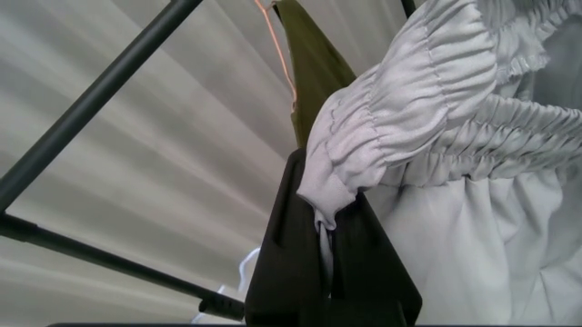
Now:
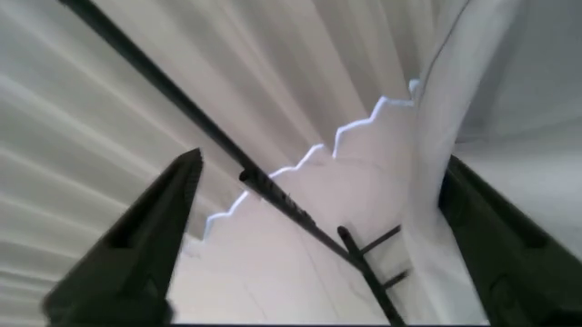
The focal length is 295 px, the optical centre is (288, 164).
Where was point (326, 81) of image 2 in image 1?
[271, 171]
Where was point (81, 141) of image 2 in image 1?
[47, 293]
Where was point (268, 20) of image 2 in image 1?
[206, 140]
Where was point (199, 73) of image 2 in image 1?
[154, 198]
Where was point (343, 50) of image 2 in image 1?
[278, 144]
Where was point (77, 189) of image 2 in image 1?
out of view
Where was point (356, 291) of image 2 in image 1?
out of view
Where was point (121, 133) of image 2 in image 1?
[88, 274]
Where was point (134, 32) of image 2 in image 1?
[87, 183]
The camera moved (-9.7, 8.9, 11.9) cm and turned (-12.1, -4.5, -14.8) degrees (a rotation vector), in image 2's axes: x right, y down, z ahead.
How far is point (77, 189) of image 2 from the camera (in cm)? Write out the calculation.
In image 1: out of view, so can't triangulate
Depth by eye ≈ 109.4 cm
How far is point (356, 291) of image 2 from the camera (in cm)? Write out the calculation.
In image 1: out of view, so can't triangulate
Depth by eye ≈ 104.0 cm
